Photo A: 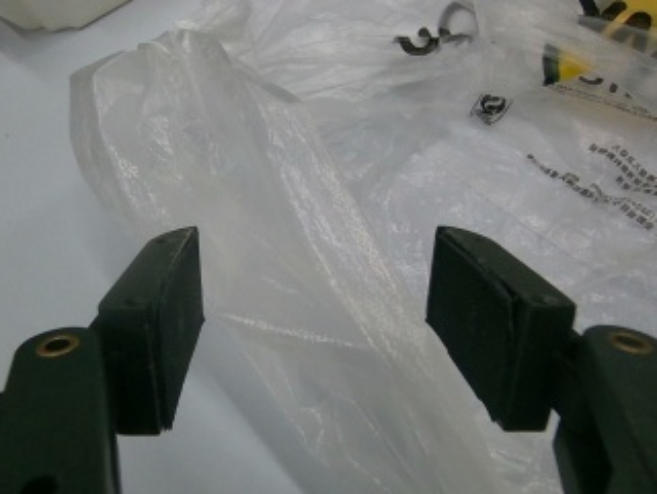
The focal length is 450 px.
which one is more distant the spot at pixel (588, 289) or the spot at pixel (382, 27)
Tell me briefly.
The spot at pixel (382, 27) is the more distant one.
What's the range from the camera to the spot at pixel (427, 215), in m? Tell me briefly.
0.199 m from the camera.
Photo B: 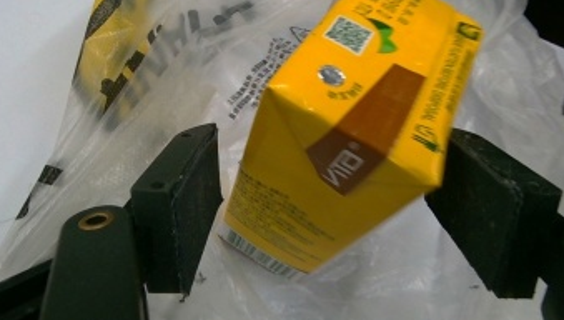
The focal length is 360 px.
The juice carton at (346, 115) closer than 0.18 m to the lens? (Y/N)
Y
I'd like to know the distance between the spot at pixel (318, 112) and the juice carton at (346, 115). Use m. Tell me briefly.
Roughly 0.006 m.
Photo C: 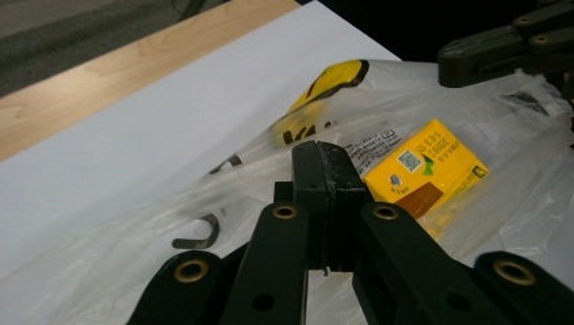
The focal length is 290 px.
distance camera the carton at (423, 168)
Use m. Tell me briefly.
Somewhere near 0.137 m.
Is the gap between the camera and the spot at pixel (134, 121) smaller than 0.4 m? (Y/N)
Y
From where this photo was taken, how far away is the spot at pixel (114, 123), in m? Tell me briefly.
It's roughly 0.237 m from the lens.
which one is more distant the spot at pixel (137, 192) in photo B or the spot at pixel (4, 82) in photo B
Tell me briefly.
Farther: the spot at pixel (4, 82) in photo B
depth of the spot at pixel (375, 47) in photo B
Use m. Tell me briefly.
That's 0.083 m.
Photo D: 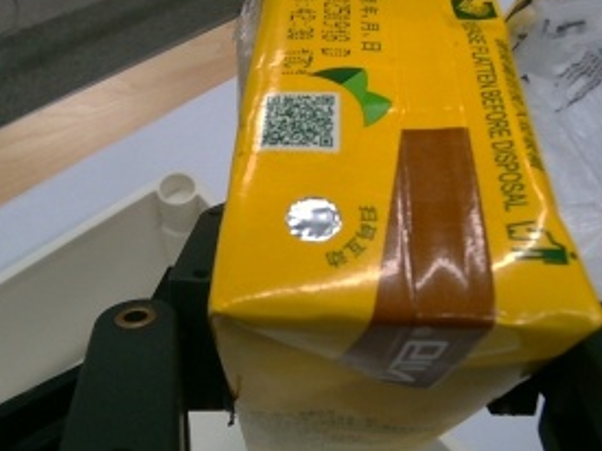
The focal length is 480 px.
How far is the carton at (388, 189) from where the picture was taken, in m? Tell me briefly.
The camera is 0.063 m from the carton at (388, 189).
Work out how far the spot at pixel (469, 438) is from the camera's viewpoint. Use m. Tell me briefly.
Looks like 0.250 m.
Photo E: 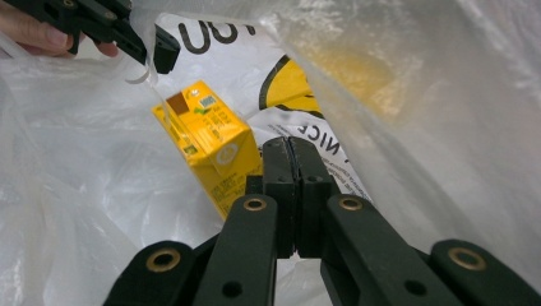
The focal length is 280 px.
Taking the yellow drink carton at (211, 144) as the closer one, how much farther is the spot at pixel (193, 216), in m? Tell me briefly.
The spot at pixel (193, 216) is 0.094 m farther back.
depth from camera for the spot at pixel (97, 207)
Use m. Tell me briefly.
0.274 m from the camera.
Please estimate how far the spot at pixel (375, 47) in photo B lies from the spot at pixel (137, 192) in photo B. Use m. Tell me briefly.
Around 0.061 m.
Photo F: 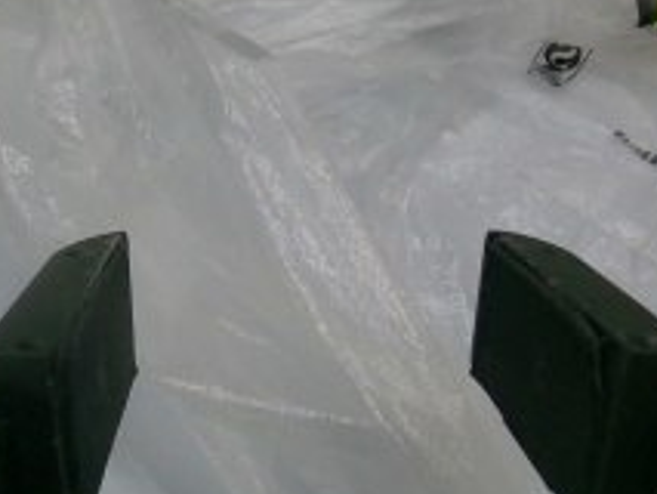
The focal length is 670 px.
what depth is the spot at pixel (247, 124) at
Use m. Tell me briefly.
Around 0.139 m.
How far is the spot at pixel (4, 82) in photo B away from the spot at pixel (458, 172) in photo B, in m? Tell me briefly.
Approximately 0.204 m.
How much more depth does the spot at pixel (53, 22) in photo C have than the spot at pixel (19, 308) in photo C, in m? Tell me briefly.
It's 0.998 m farther away.
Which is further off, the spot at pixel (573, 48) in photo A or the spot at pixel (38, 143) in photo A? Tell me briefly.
That's the spot at pixel (38, 143) in photo A.
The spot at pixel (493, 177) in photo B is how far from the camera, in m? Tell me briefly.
0.074 m.
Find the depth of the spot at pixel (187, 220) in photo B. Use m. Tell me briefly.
0.079 m.
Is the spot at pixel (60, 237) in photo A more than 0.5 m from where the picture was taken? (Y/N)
N
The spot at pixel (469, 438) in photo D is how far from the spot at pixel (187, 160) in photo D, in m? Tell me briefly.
Roughly 0.241 m.
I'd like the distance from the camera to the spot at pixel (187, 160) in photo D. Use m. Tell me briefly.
Somewhere near 0.324 m.
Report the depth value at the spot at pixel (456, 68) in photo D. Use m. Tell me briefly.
0.076 m or so.
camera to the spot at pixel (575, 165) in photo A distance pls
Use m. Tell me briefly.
Its depth is about 0.208 m.
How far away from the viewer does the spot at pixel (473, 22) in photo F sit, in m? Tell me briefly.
It's 0.244 m away.
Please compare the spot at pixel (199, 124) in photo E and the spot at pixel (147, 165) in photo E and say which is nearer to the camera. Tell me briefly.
Should be the spot at pixel (199, 124) in photo E.
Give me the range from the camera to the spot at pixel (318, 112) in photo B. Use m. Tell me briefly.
The camera is 0.072 m from the spot at pixel (318, 112) in photo B.
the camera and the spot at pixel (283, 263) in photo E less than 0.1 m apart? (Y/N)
N
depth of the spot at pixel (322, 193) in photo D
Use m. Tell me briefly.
The camera is 0.062 m from the spot at pixel (322, 193) in photo D.
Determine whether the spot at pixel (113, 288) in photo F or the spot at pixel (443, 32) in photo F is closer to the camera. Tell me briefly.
Should be the spot at pixel (113, 288) in photo F.
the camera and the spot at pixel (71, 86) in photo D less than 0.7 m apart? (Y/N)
N
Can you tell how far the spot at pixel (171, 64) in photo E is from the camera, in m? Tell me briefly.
It's about 0.206 m away.
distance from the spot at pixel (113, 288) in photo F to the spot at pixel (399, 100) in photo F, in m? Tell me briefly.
Approximately 0.160 m.
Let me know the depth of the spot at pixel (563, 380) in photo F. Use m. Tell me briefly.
Approximately 0.084 m.
